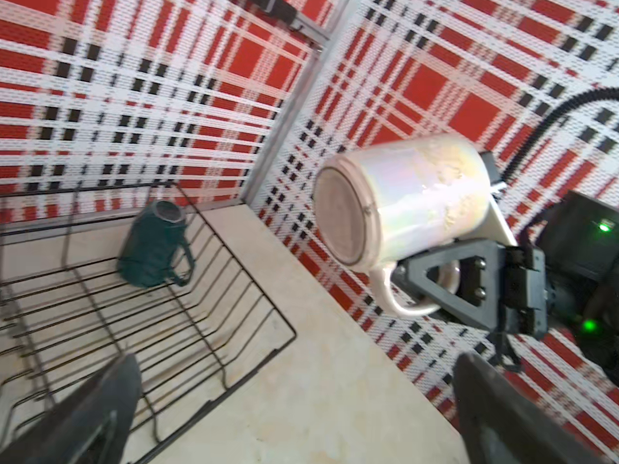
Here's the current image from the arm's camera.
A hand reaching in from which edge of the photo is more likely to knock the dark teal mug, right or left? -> left
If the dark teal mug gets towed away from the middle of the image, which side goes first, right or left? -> left
